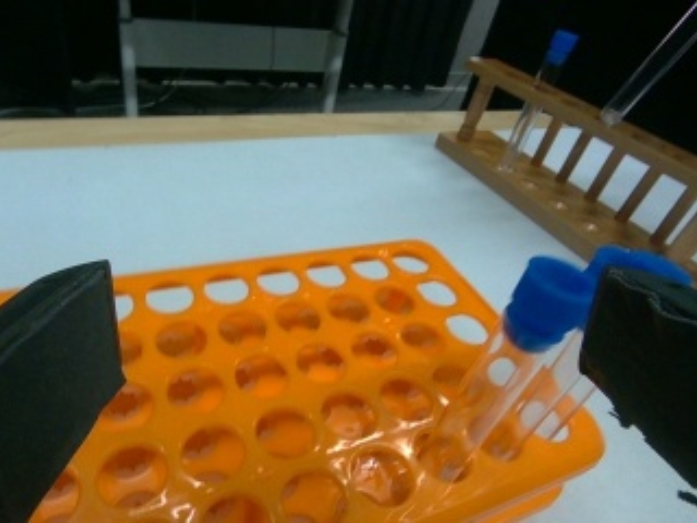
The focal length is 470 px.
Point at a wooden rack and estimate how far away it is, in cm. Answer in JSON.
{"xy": [589, 225], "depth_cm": 36.1}
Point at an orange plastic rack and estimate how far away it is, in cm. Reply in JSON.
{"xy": [299, 354], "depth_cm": 17.3}
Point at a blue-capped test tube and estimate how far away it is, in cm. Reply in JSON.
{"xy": [543, 312], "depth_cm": 10.6}
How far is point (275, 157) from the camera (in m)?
0.393
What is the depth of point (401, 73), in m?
2.532
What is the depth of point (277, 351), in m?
0.171
